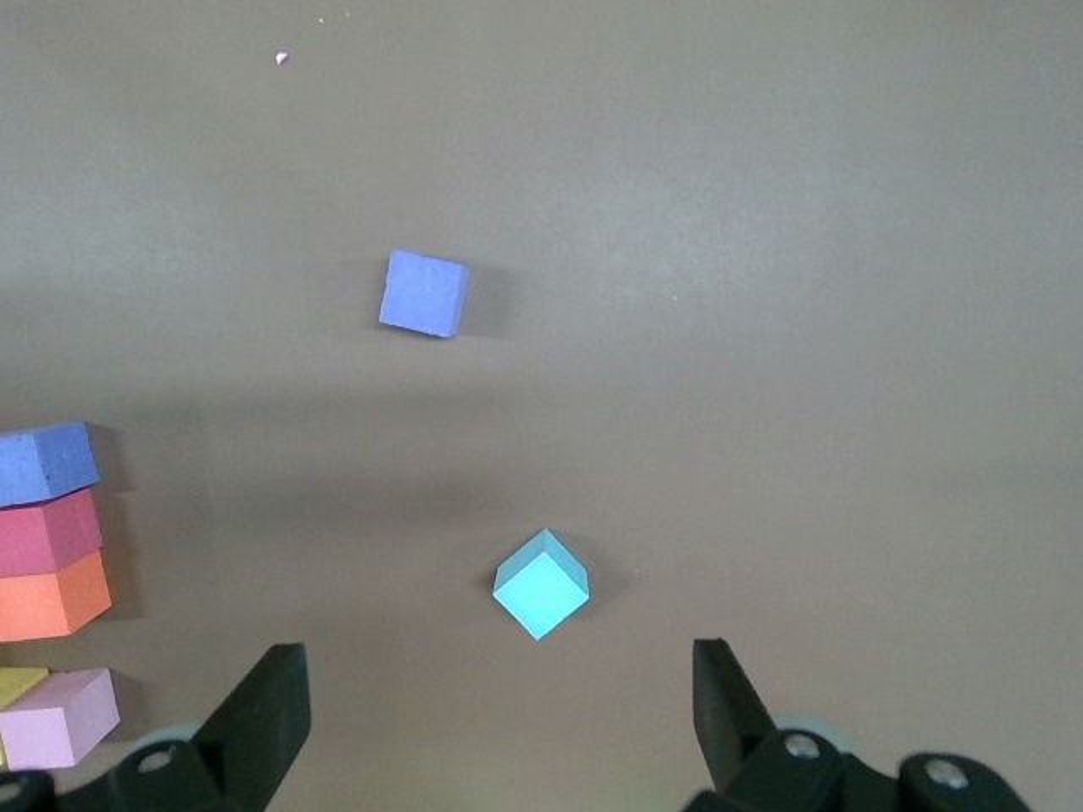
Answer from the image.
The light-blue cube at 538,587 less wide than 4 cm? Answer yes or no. no
